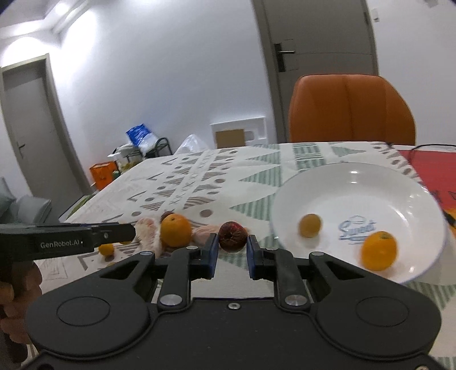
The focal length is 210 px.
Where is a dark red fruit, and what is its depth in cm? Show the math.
Position in the image: (231, 233)
Opposite edges: (218, 236), (247, 236)
Size in pixels = 247 - 218 = 29 px
Actual size: about 1.7 cm
Distance from the camera = focal length * actual size / size in pixels = 210 * 1.7 / 29 = 12.3 cm
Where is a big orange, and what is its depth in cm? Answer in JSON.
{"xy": [174, 228], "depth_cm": 24.6}
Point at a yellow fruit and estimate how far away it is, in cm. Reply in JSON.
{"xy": [379, 249], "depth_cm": 15.1}
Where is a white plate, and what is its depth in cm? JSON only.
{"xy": [358, 199], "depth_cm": 25.2}
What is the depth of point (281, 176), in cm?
35.4
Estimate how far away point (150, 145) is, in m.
1.82
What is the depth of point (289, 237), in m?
0.21
